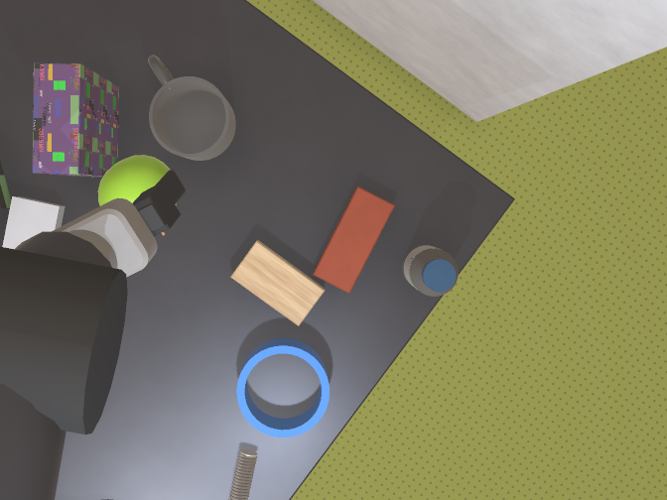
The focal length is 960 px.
(1) Taking the box at (73, 121) as the reference, how far behind it is the mug at (190, 115) in depth in centimeters?
Solution: That's about 17.2 centimeters.
(2) Please estimate how far the block at (353, 239) lies from the box at (73, 121). Use centimeters.
Solution: Best guess: 30.7 centimeters.
(3) Looking at this photo, is the block at (353, 239) or the spot at (601, 280) farther from where the picture was taken?
Solution: My answer is the spot at (601, 280).
(4) how far away is the spot at (140, 446) from the mug at (190, 115)
Use centimeters.
Solution: approx 34.6 centimeters
(5) Find out if the spot at (140, 446) is farther than 170 centimeters from the camera
True or false?
Solution: false
